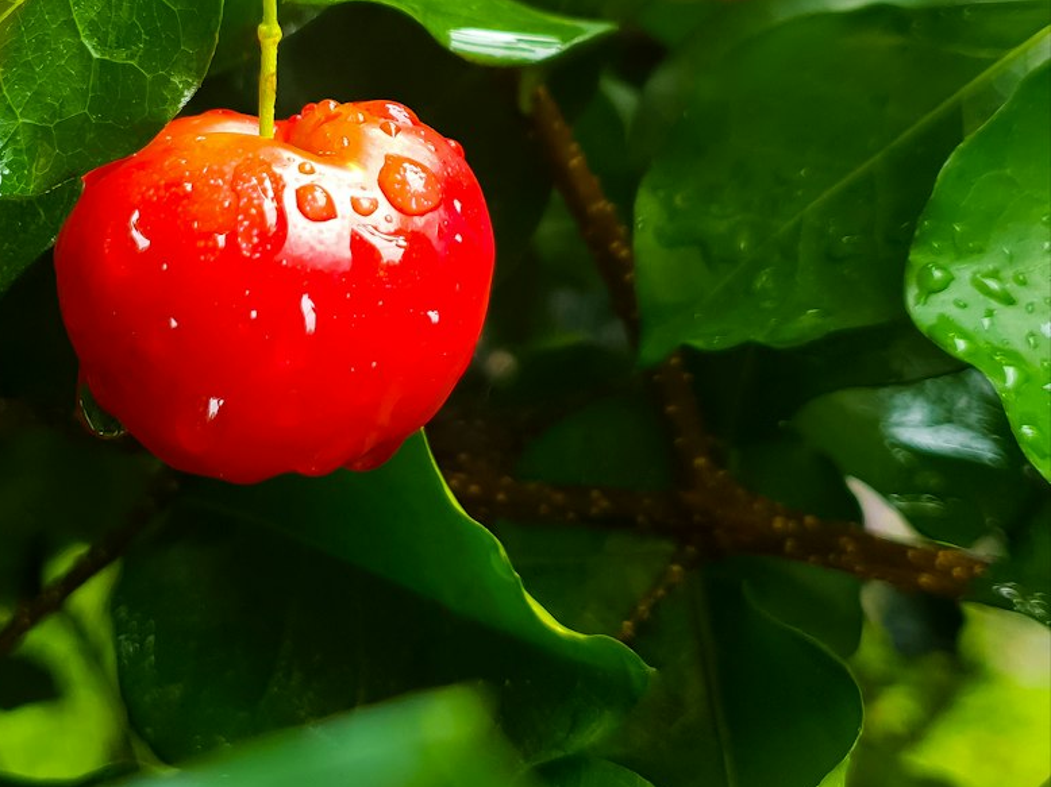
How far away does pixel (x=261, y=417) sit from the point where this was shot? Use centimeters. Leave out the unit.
9.0
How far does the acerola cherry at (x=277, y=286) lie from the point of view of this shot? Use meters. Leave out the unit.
0.090
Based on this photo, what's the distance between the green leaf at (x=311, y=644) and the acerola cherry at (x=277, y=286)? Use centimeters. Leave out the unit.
2.8
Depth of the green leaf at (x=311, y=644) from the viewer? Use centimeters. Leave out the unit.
10.7
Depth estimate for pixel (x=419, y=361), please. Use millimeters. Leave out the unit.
93
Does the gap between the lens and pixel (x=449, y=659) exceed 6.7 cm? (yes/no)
yes
